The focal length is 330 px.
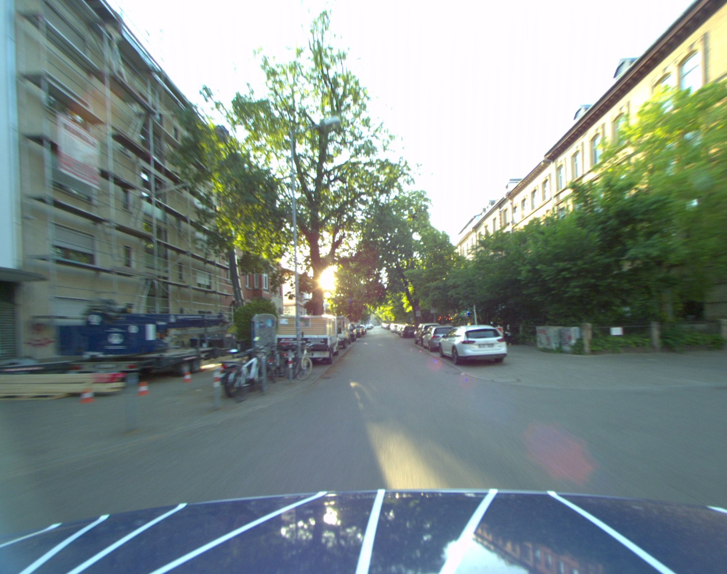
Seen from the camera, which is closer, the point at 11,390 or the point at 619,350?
the point at 11,390

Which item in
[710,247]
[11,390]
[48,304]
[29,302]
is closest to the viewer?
[11,390]

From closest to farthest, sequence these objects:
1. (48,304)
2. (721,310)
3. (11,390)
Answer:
(11,390)
(48,304)
(721,310)

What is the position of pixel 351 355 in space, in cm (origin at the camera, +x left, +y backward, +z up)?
(62, -1867, -401)

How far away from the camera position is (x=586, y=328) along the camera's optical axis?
12.3 metres

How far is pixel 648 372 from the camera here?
29.9 ft

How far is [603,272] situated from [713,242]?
3073mm

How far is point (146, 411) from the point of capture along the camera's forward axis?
7.23 meters

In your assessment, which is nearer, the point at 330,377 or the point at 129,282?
the point at 330,377

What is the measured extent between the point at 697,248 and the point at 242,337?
68.7 feet

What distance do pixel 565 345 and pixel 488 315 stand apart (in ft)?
42.6

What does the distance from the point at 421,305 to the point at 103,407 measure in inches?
1712

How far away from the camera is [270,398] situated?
8.36 meters

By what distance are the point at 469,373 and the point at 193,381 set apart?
30.6 ft

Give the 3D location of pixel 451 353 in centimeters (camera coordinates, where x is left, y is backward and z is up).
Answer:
(-362, -1306, -274)

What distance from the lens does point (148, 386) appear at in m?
10.2

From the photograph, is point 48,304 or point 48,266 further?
point 48,304

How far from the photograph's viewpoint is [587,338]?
12.3 metres

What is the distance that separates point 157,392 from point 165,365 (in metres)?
1.09

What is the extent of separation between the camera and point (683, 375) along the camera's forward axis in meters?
8.71

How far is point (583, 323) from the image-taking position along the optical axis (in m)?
13.4

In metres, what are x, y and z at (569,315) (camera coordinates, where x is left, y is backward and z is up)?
(-8.90, -13.68, -1.28)

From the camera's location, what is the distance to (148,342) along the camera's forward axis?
9806 millimetres
